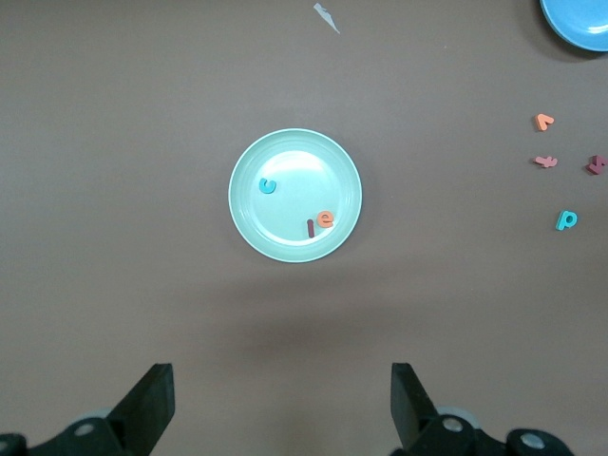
Tell me the distance between the camera and pixel <366, 275>.
[A] 58.5 centimeters
[B] 110.6 centimeters
A
For the log: distance between pixel <253, 337> and the green plate at pixel <284, 152>?
[A] 9.1 centimeters
[B] 29.9 centimeters
[C] 54.3 centimeters
[D] 16.5 centimeters
B
How much is the distance from pixel <540, 189> to pixel <314, 325>?
[A] 22.6 centimeters
[B] 41.4 centimeters
B
How far away does the green plate at pixel <284, 152> sit from the point where this was shot?
[A] 55.5 centimeters
[B] 91.3 centimeters
A
